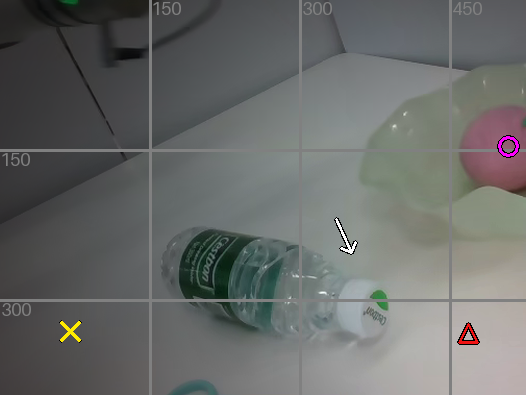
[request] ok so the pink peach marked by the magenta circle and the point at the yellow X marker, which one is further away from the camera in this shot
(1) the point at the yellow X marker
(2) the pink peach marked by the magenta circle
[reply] (1)
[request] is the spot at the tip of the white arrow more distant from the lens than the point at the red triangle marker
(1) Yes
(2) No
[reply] (1)
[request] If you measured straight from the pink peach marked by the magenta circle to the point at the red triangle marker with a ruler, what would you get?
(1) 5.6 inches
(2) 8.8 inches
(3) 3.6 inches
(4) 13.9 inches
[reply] (1)
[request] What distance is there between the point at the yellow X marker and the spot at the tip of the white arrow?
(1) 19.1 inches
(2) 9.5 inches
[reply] (2)
